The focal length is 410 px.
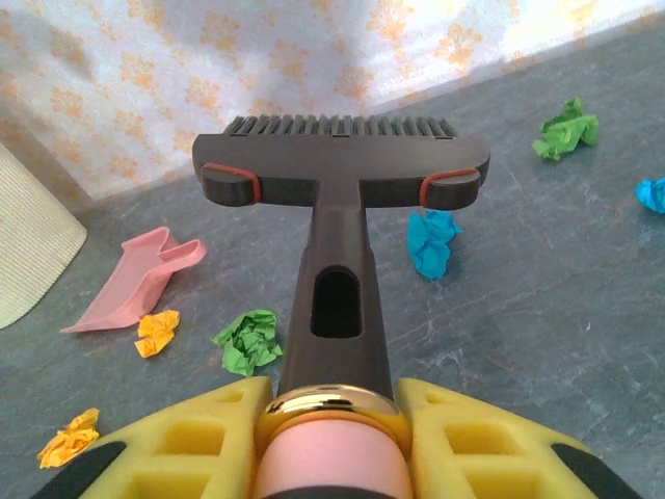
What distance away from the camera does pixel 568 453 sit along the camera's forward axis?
0.216 feet

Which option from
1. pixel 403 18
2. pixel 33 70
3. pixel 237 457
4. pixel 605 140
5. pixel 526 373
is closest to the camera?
pixel 237 457

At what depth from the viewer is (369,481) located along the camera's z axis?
0.061m

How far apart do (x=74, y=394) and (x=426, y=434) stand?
45.5cm

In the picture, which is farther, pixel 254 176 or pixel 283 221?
pixel 283 221

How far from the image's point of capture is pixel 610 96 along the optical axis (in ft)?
1.310

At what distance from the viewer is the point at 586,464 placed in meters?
0.063

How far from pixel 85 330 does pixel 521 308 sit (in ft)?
1.487

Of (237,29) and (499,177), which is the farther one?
(237,29)

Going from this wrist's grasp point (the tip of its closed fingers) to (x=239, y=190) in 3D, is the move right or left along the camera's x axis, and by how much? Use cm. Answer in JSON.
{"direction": "left", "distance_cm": 4.1}

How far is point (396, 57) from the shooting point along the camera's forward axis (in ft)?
1.762

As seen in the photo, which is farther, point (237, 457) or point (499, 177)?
point (499, 177)

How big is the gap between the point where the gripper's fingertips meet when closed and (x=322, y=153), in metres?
0.125

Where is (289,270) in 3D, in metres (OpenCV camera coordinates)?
(-0.048, 0.025, 0.409)

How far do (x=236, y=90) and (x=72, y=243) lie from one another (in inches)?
13.48

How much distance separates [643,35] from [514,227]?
1.007 feet

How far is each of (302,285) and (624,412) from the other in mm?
220

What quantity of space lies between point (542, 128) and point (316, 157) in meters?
0.290

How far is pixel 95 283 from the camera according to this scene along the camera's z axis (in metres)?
0.543

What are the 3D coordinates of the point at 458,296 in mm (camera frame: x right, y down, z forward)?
(94, 39, 314)

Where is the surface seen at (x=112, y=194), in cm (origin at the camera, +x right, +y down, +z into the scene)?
(-40.4, -9.2, 72.8)

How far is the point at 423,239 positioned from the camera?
1.099 feet

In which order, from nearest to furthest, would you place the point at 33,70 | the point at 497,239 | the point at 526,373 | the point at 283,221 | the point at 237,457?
the point at 237,457
the point at 526,373
the point at 497,239
the point at 283,221
the point at 33,70

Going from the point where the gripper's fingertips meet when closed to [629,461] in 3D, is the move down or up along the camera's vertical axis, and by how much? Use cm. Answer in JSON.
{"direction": "down", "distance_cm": 7.6}

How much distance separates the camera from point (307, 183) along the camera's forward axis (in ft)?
0.557

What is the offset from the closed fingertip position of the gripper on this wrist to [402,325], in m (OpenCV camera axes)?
(0.051, 0.027, 0.222)

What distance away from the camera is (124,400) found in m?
0.376
